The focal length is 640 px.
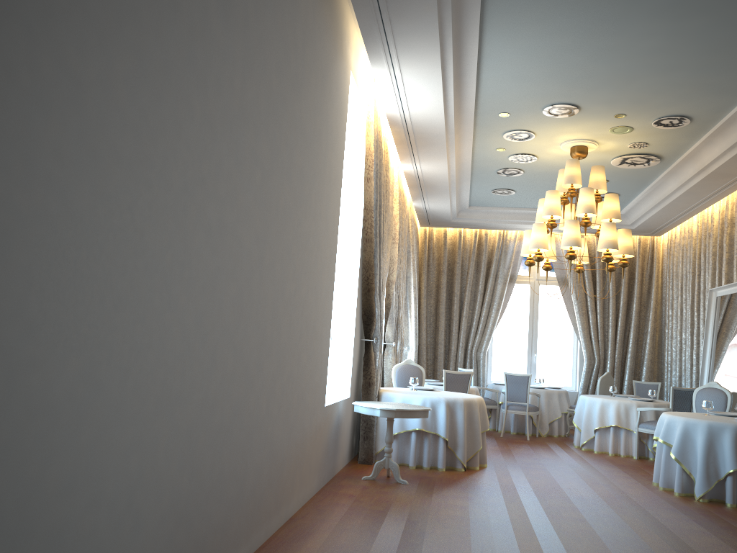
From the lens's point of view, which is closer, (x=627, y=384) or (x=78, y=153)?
(x=78, y=153)

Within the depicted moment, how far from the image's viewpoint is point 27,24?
5.75 feet

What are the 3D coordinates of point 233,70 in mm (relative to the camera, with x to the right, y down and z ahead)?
(-690, -1054, 3261)

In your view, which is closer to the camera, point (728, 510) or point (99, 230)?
point (99, 230)

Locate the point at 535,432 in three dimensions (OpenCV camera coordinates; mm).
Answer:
(3027, 2830, 11594)

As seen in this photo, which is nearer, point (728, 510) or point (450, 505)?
point (450, 505)

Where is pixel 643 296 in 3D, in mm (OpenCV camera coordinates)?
(5709, 412, 13271)

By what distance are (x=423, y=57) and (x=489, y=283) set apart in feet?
26.6

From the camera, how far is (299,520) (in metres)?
4.82

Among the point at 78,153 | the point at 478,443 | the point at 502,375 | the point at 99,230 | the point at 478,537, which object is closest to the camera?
the point at 78,153

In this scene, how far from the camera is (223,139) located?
3.18 metres

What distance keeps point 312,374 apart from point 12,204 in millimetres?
3831

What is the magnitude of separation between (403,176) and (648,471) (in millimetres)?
5809

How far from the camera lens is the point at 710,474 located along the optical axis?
6.64 m

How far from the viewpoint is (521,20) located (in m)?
5.68

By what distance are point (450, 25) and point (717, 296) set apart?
266 inches

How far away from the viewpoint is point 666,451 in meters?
7.17

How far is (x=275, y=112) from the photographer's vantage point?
3.99 metres

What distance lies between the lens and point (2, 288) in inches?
67.3

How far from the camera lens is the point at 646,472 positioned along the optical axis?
27.1ft

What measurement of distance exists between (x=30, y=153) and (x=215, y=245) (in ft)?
4.55

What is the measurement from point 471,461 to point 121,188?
626 cm

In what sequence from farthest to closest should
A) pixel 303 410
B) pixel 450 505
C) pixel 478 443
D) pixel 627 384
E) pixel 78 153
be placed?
pixel 627 384, pixel 478 443, pixel 450 505, pixel 303 410, pixel 78 153
